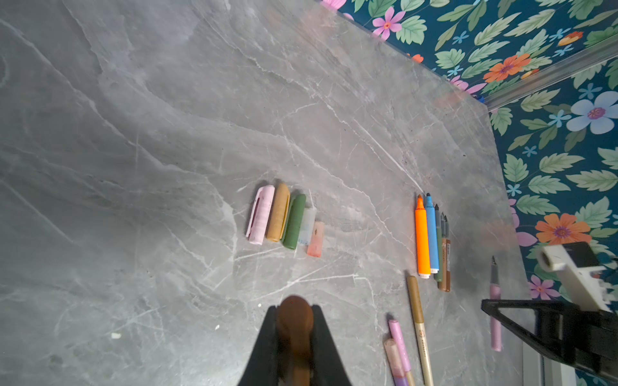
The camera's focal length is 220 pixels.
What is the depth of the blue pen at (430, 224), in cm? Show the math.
True span: about 12.2 cm
Edges: (428, 193), (435, 272)
Span in the image = sqrt((435 - 428)^2 + (272 - 193)^2) = 79 px
Depth = focal length * true span / span in the image = 220 * 12.2 / 79 = 34.0 cm
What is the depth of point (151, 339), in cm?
16.4
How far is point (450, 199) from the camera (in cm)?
42.6
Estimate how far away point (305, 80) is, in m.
0.294
